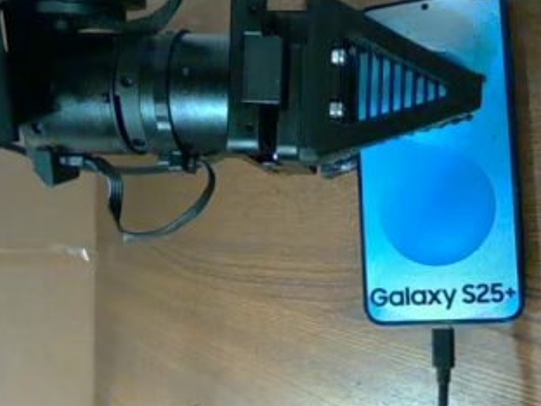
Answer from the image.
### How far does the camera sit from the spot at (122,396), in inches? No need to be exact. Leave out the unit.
31

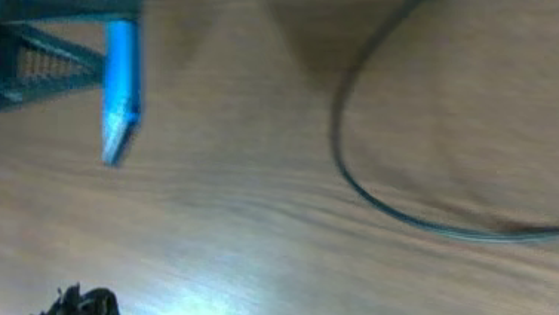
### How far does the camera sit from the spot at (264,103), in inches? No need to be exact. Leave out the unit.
15

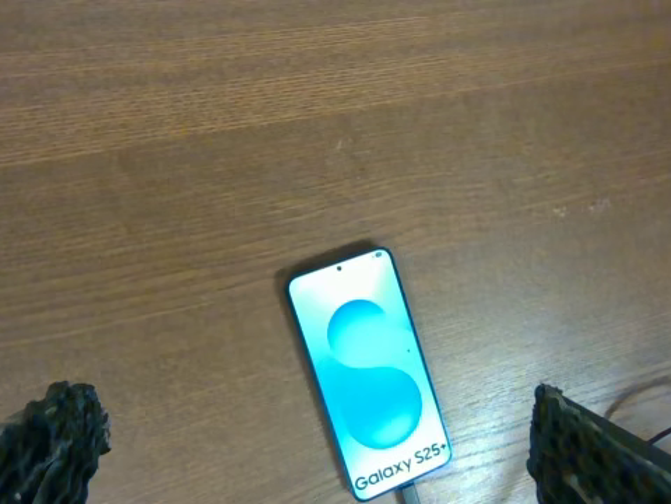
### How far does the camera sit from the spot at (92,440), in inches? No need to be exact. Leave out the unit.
4

